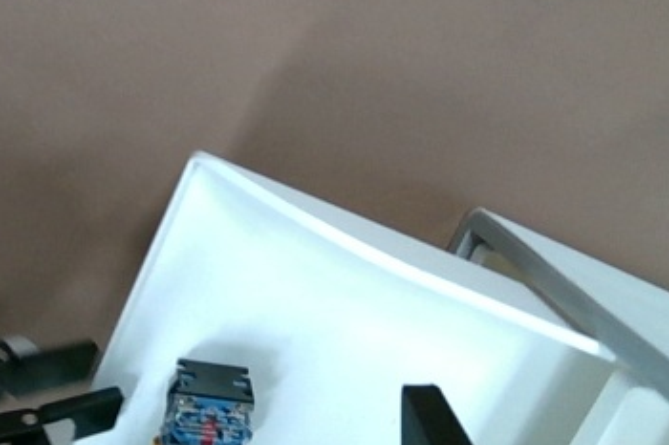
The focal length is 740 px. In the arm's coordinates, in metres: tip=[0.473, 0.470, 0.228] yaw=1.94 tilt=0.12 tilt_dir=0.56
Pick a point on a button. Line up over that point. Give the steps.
Button: pixel (203, 426)
Going straight down, the gripper lands at: (194, 197)
Offset right in the image ≈ 0.002 m
Offset up in the image ≈ -0.088 m
Image right, in the arm's axes = (cos(yaw), sin(yaw)) = (cos(1.94), sin(1.94)) = (-0.361, 0.933)
Image up, in the arm's axes = (-sin(yaw), cos(yaw)) = (-0.933, -0.361)
Move = offset right × image right + offset up × image up = 0.002 × (-0.361, 0.933) + (-0.088) × (-0.933, -0.361) = (0.081, 0.034) m
Target = tip + move = (0.473, 0.470) + (0.081, 0.034) = (0.554, 0.504) m
Distance to move = √(0.081² + 0.034²) = 0.088 m
Already lined up (within 0.02 m)? 0.088 ≥ 0.02, so no
